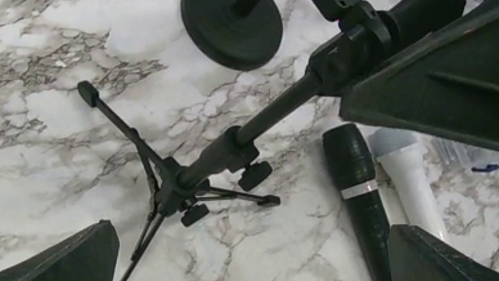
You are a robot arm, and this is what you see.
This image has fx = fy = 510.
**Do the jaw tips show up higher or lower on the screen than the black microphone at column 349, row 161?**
lower

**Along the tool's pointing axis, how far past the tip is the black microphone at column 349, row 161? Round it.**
roughly 25 cm

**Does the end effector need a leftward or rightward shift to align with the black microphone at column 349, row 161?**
right

